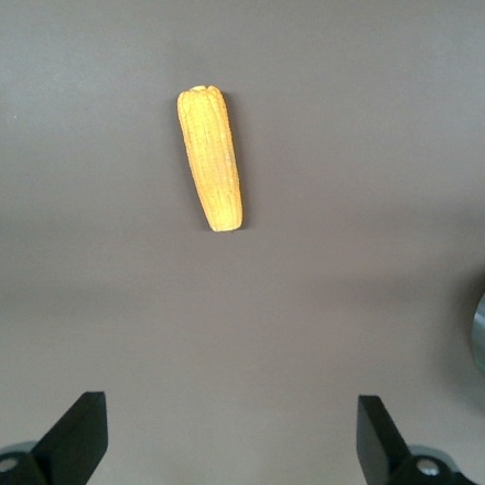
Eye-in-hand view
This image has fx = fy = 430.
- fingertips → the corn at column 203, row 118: 33.4 centimeters
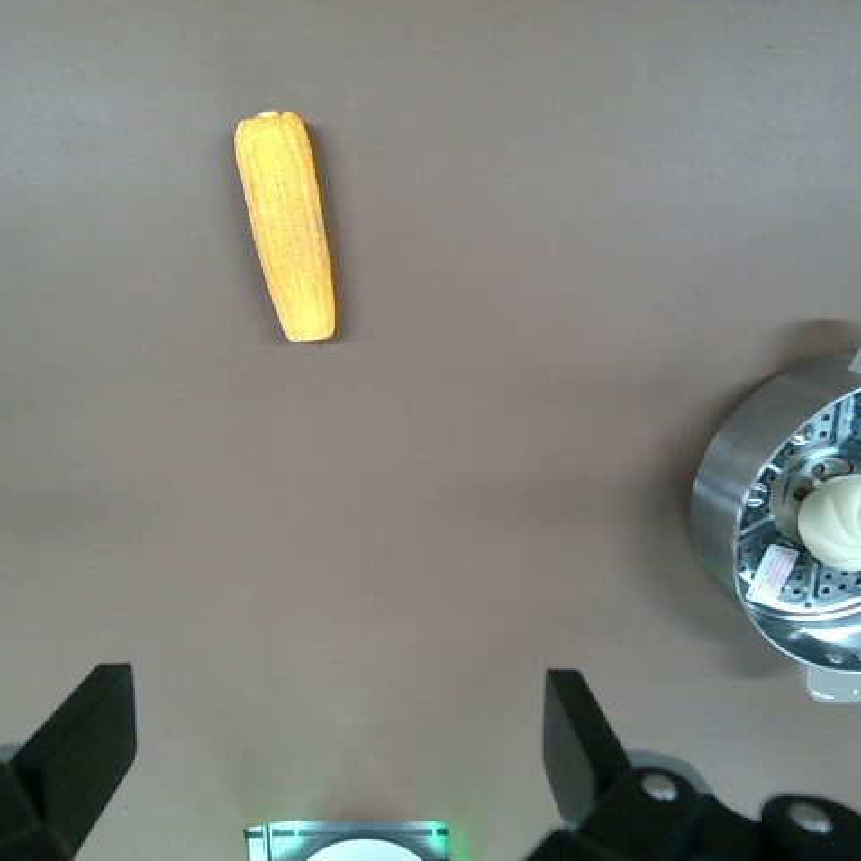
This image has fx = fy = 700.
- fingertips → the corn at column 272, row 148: 38.5 centimeters
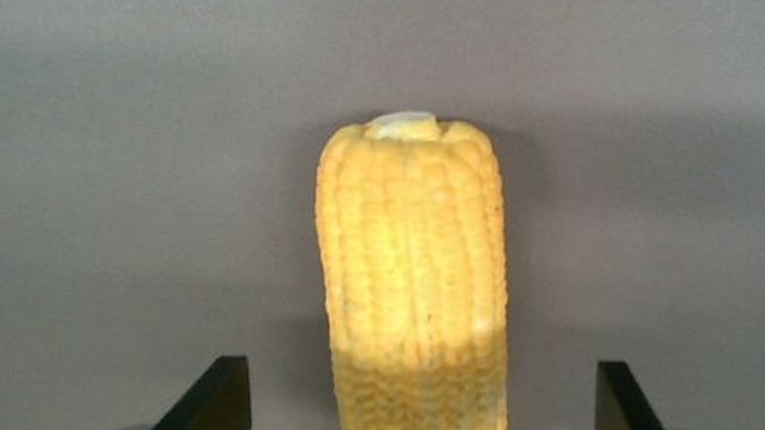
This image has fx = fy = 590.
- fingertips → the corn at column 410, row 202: 5.4 centimeters
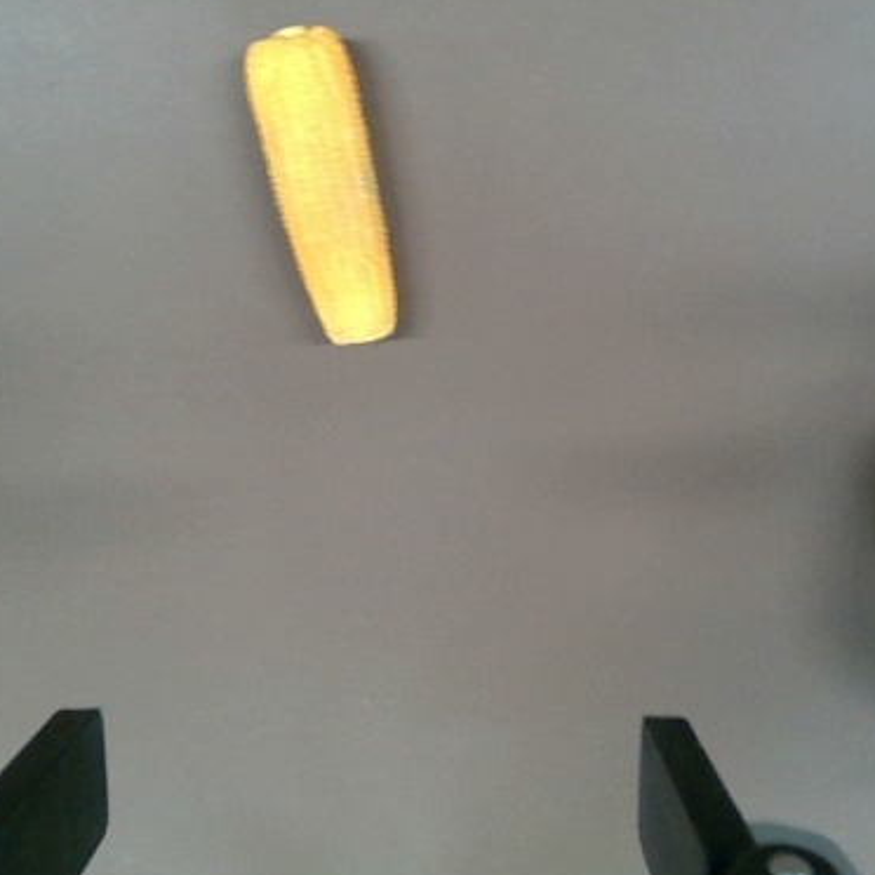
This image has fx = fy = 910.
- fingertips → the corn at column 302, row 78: 33.6 centimeters
